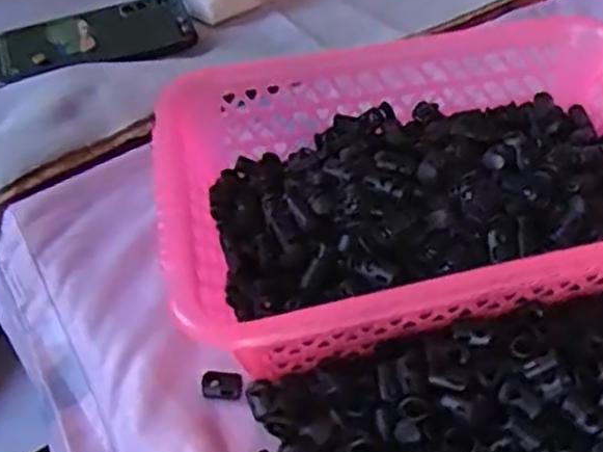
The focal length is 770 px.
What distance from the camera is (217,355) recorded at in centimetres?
40.3

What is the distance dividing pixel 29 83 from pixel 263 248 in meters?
0.265

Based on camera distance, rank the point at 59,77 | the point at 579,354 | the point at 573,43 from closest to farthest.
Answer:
the point at 579,354 < the point at 573,43 < the point at 59,77

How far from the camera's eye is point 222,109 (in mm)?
499

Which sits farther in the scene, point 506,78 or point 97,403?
point 506,78

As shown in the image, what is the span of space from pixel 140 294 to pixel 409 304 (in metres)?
0.170

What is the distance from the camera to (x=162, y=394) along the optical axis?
15.80 inches

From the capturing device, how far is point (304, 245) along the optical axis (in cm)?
40.3

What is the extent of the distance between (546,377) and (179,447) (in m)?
0.176

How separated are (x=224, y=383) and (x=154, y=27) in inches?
13.28

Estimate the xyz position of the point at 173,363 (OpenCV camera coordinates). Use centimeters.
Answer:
(-6.5, 7.0, 40.8)

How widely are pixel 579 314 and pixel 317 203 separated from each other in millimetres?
147

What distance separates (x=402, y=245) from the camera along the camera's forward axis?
0.391 m

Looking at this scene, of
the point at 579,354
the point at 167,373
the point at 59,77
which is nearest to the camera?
the point at 579,354

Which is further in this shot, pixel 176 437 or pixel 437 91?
pixel 437 91

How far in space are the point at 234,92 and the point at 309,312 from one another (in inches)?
7.99

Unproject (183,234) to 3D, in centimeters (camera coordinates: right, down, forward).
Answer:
(-5.9, 0.4, 39.5)

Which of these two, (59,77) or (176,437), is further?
(59,77)

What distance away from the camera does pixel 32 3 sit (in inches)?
26.11

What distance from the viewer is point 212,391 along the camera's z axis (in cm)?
40.0

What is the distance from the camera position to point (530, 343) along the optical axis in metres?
0.363

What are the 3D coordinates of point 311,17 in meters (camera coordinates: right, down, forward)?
(0.009, -0.183, 0.666)

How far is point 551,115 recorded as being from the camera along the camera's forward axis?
506 millimetres
